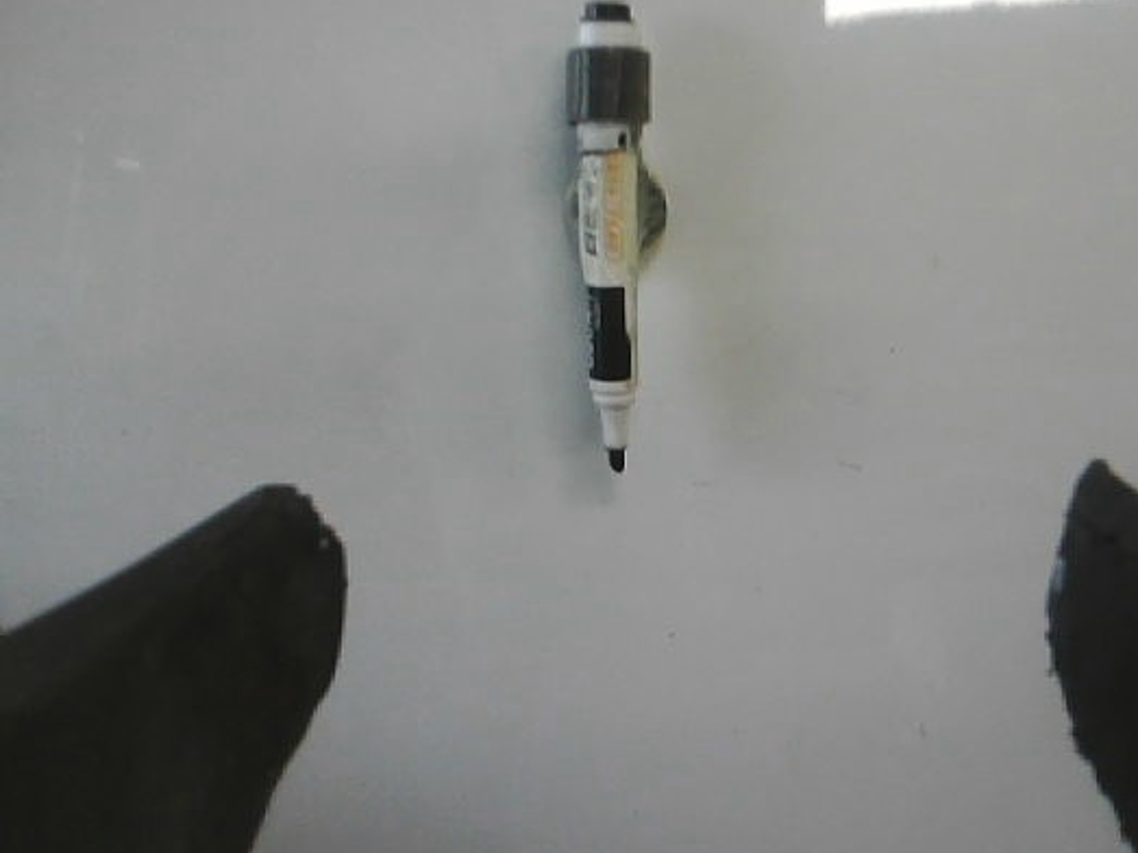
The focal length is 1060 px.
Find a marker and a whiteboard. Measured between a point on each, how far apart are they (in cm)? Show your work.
Marker: at (621, 205), depth: about 28.0 cm
Whiteboard: at (984, 249), depth: about 32.7 cm
Gap across the image: about 10.8 cm
Depth gap = 32.7 - 28.0 = 4.7 cm
Straight-line distance = sqrt(gap across the image^2 + depth gap^2) = sqrt(10.8^2 + 4.7^2) = 11.8 cm
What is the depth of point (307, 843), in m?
0.39
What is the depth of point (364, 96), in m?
0.33
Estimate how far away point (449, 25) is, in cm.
31.9
